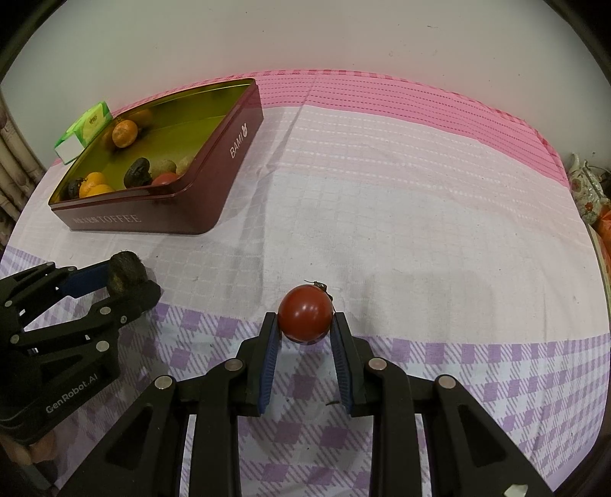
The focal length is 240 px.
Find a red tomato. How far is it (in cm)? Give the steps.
Position in the image: (306, 309)
Opposite edges: (305, 284), (305, 342)
Apparent size = 342 - 284 = 58 px
Real size ≈ 2.9 cm
Distance from the camera = focal length × real size / apparent size = 240 × 2.9 / 58 = 12.0 cm
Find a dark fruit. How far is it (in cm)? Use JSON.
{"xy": [136, 176], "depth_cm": 17.8}
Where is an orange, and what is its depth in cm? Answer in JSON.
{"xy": [126, 132], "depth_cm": 22.4}
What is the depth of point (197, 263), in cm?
15.1
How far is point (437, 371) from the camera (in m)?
0.111
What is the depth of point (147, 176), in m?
0.188
